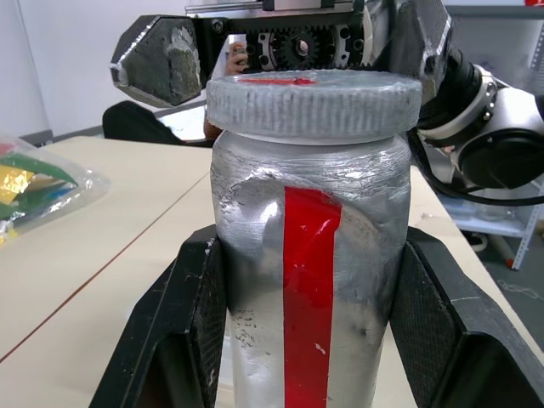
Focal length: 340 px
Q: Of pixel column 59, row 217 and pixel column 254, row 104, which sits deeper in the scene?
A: I'd go with pixel column 59, row 217.
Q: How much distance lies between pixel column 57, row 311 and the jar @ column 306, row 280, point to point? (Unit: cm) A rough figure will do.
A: Just about 27 centimetres.
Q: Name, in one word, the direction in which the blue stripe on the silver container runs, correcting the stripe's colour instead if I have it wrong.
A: Red
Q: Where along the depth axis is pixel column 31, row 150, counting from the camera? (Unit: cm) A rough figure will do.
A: 45 centimetres, roughly.
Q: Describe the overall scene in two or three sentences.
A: A silver container with a red stripe and a grey lid stands between the black jaws of a gripper, above a pale tabletop. A clear plastic bag with colourful contents lies on the left, and another robotic arm or gripper with exposed gears is visible behind the container. White walls and a metal shelf are in the background.
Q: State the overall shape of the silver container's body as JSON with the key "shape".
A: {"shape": "cylinder"}
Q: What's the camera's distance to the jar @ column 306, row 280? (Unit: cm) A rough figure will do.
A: Close to 7 centimetres.
